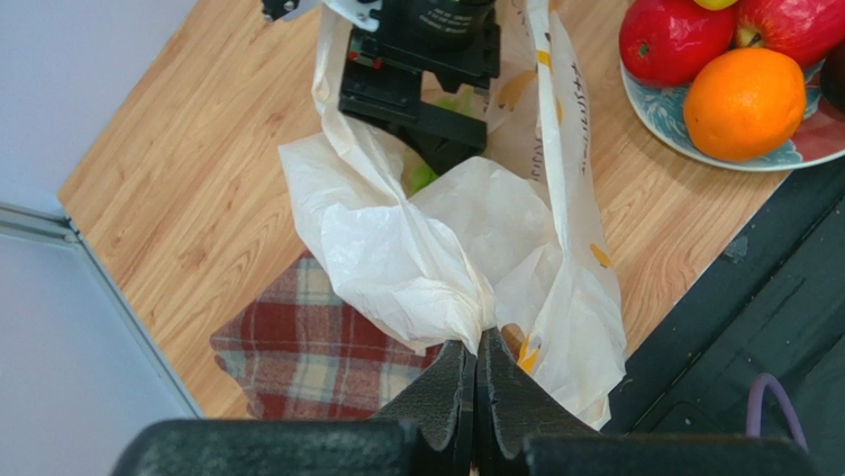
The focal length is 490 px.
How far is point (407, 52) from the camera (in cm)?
29.4
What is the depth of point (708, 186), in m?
0.390
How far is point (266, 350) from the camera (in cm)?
45.1
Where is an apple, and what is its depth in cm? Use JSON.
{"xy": [797, 27], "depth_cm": 32.0}
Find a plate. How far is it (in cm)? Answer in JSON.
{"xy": [830, 135], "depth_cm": 34.8}
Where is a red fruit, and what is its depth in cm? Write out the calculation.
Pixel: (673, 34)
Edges: (619, 43), (729, 43)
Apparent size = 729 - 619 = 110 px
Actual size: about 7.7 cm
Depth = focal length * actual size / apparent size = 490 * 7.7 / 110 = 34.3 cm
